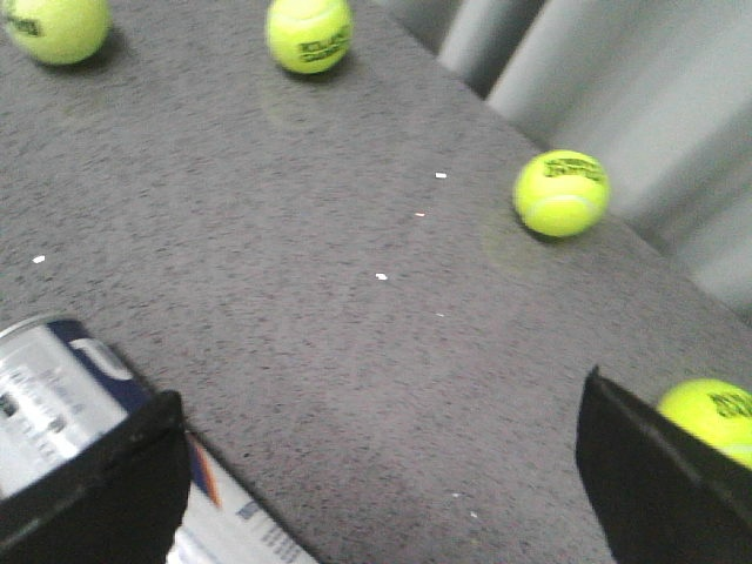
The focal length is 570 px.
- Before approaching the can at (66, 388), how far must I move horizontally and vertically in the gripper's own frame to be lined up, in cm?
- Aligning the claw with the can at (66, 388) in the gripper frame takes 14.9cm left and 8.0cm down.
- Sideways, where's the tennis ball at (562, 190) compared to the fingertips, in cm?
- 13.6cm right, roughly.
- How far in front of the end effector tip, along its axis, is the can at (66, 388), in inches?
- I'd say 5.7in.
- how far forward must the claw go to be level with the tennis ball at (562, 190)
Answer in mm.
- Roughly 312mm ahead of the tips.
